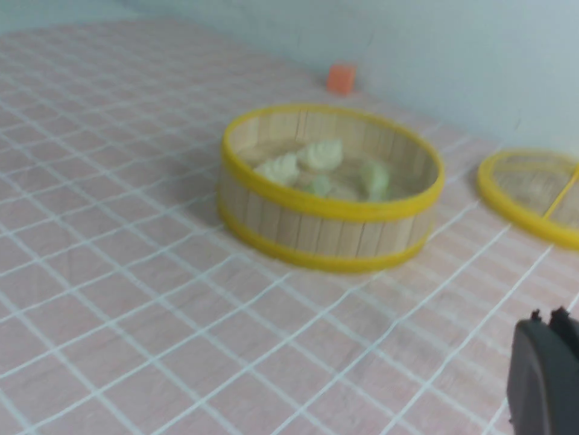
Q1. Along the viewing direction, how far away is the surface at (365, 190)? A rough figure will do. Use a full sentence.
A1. The surface at (365, 190) lies at roughly 0.52 metres from the camera.

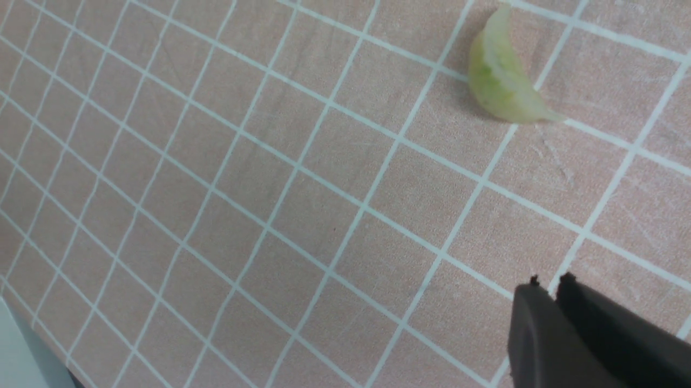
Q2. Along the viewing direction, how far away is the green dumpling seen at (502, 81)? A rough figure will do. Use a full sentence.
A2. The green dumpling seen at (502, 81) lies at roughly 0.21 metres from the camera.

